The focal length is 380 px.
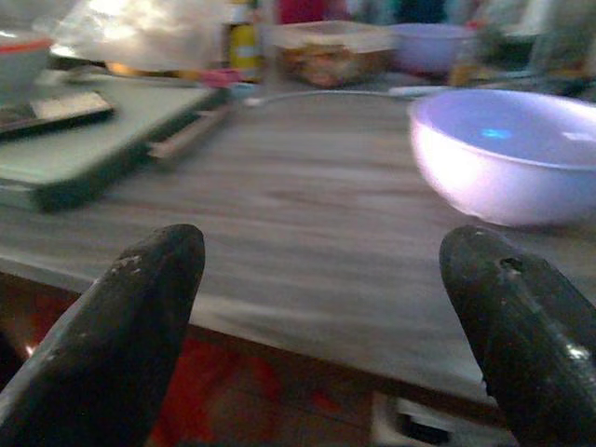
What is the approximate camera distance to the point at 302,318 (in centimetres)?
18.2

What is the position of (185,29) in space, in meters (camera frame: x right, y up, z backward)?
(-0.137, 0.230, -0.441)

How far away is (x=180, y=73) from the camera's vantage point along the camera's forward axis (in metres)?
0.46

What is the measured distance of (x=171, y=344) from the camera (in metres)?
0.07

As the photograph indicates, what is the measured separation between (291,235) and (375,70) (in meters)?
0.36

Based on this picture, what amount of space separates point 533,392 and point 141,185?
0.28m

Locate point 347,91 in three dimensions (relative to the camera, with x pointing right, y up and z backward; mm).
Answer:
(58, 167, -475)

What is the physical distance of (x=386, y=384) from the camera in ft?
0.55

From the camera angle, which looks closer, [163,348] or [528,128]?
[163,348]

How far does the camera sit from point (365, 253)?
220mm

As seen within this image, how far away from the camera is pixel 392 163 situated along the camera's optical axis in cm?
31.3

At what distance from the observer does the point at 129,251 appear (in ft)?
0.25

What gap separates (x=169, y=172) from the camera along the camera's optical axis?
0.975ft

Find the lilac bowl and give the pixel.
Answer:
[507, 155]

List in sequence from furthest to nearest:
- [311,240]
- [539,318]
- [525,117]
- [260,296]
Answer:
[525,117] → [311,240] → [260,296] → [539,318]

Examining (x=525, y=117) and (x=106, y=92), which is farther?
(x=106, y=92)

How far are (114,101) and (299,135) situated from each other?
197 mm

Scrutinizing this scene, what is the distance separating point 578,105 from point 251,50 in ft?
1.23
